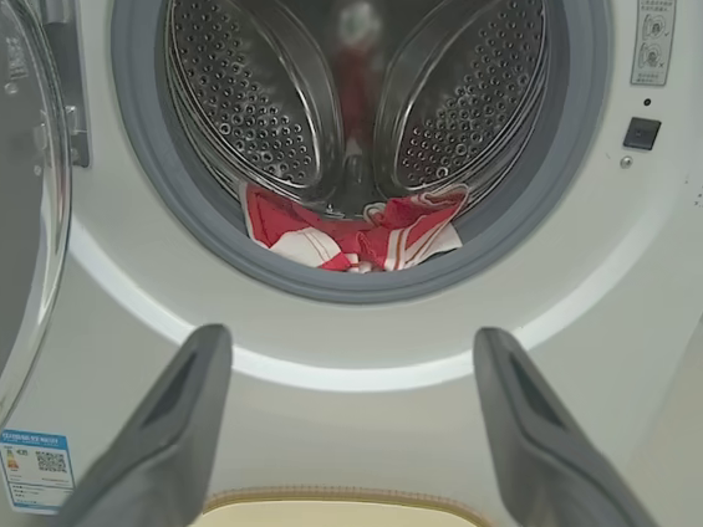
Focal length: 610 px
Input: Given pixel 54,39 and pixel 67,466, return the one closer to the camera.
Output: pixel 54,39
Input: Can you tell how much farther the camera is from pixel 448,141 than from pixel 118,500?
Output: around 0.705 m
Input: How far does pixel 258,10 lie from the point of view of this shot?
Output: around 0.730 m
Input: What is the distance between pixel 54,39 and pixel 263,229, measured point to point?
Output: around 0.200 m
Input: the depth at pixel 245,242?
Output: around 0.464 m
